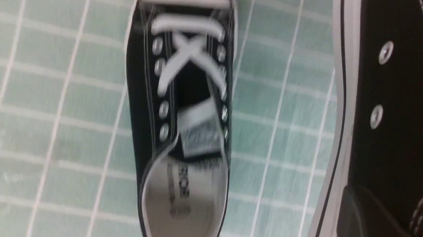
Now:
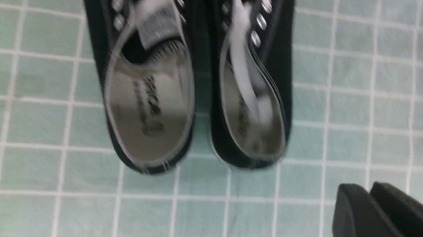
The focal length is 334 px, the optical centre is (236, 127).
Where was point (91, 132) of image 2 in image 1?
[119, 201]
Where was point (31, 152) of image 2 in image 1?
[62, 215]
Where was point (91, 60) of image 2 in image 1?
[128, 134]
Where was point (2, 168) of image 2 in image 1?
[34, 228]
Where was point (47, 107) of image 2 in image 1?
[81, 173]
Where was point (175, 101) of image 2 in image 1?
[203, 184]
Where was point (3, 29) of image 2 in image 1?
[46, 94]
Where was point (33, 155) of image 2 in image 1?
[64, 218]
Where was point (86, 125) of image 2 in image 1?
[116, 194]
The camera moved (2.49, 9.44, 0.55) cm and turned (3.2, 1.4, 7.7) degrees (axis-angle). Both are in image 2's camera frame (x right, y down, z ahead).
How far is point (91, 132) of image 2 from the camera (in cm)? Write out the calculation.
Match in image 1: (119, 201)
Lens distortion: small
With the camera's turn undone = (119, 201) rotated by (-3.2, -1.4, -7.7) degrees = (120, 238)
Parallax in y = 238 - 132 = 106 px
Pixels from centre = 238 - 127 = 111 px
Depth = (focal length * move down - pixels from centre * move ahead) / parallax = (334 * 9.44 - 111 * 0.55) / 106 = (3152.96 - 61.05) / 106 = 3091.91 / 106 = 29.2 cm
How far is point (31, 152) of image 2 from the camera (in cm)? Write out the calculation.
Match in image 1: (62, 215)
Lens distortion: small
With the camera's turn undone = (62, 215) rotated by (-3.2, -1.4, -7.7) degrees = (63, 260)
Parallax in y = 260 - 152 = 108 px
Pixels from centre = 260 - 127 = 133 px
Depth = (focal length * move down - pixels from centre * move ahead) / parallax = (334 * 9.44 - 133 * 0.55) / 108 = (3152.96 - 73.15) / 108 = 3079.81 / 108 = 28.5 cm
